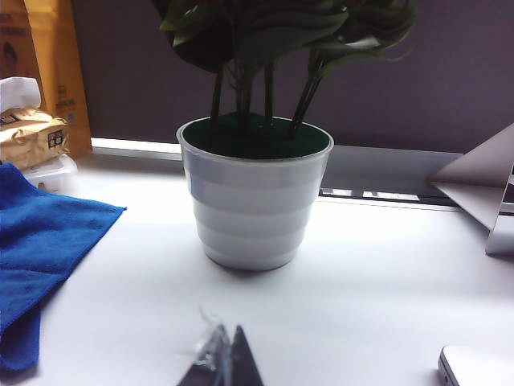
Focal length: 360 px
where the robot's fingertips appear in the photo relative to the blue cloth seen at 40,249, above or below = Below.
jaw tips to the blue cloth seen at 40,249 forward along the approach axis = 243 millimetres.
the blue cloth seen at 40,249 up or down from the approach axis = Down.
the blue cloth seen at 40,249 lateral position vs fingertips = Left by 228 millimetres.
